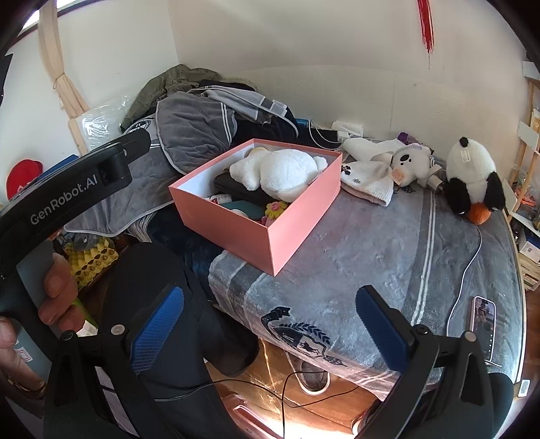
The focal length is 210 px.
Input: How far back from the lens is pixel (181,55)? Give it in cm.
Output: roughly 110.9 cm
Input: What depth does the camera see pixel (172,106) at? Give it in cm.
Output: roughly 69.3 cm
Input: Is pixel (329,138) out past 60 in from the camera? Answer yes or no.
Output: no
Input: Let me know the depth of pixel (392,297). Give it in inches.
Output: roughly 12.3 in
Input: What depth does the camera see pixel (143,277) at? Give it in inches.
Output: roughly 11.6 in
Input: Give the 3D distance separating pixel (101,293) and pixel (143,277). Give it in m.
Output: roughly 0.870 m
